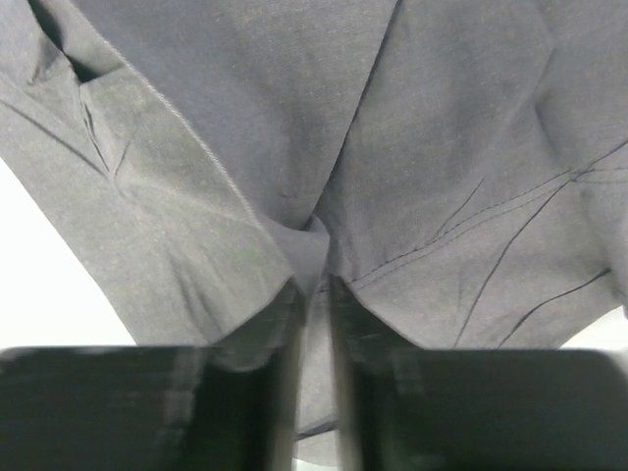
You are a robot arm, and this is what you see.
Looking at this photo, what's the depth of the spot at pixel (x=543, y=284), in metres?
Roughly 0.203 metres.

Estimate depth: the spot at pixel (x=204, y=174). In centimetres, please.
I'd estimate 18.6 centimetres.

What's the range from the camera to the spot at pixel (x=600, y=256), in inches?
Around 7.7 inches.

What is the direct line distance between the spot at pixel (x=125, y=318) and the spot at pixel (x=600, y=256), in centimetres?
About 28.5 centimetres.

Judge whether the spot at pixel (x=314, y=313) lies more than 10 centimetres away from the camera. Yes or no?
yes

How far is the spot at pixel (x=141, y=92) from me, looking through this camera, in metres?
I'd estimate 0.183 metres.

